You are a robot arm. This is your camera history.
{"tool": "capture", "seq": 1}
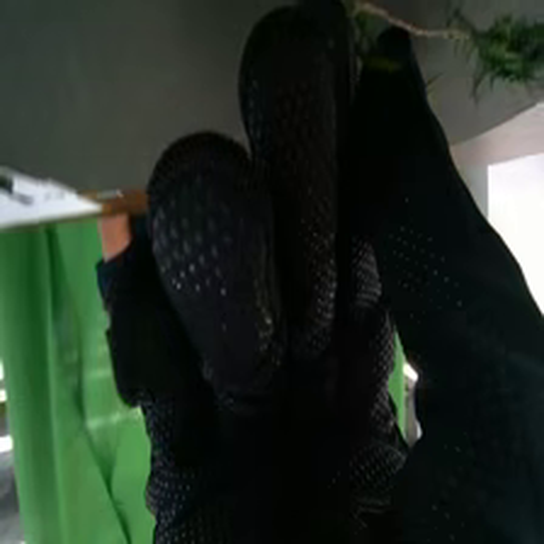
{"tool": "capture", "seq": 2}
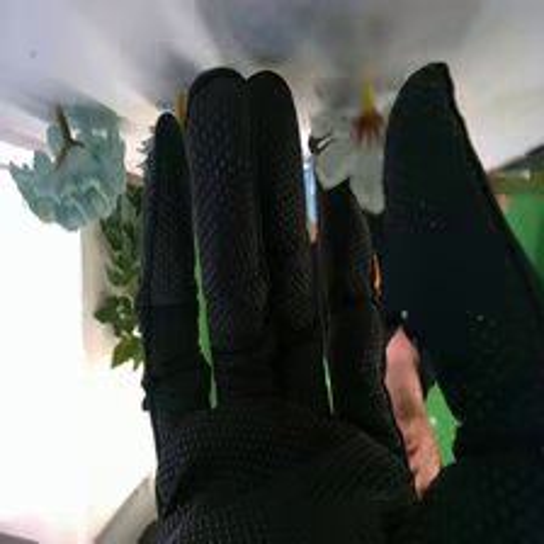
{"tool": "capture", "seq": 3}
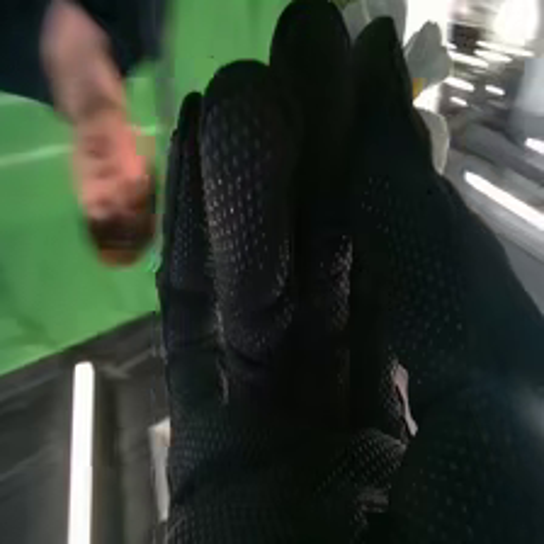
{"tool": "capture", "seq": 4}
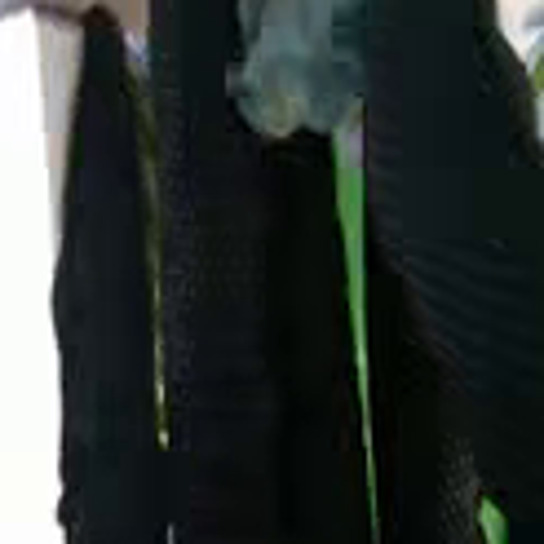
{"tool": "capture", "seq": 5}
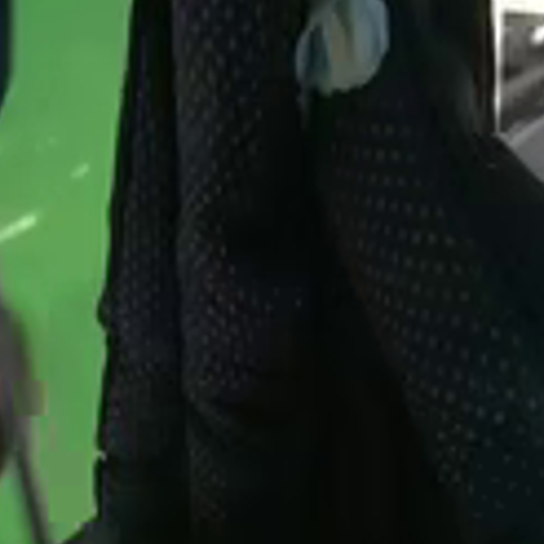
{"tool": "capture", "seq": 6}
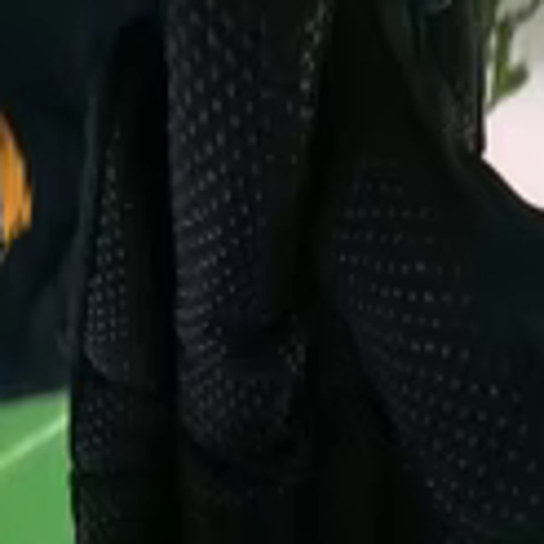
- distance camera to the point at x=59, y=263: 0.64 metres
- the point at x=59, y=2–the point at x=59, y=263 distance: 0.18 metres
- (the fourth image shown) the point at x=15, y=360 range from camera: 2.22 metres
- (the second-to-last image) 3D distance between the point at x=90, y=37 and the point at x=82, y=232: 0.31 metres
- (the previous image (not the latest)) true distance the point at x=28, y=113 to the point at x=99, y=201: 0.24 metres
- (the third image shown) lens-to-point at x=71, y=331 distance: 1.34 metres
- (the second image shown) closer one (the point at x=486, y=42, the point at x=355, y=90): the point at x=486, y=42
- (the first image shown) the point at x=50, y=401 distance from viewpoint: 1.21 metres
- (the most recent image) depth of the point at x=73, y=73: 0.60 metres
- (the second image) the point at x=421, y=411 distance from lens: 0.69 metres
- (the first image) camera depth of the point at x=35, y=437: 1.21 metres
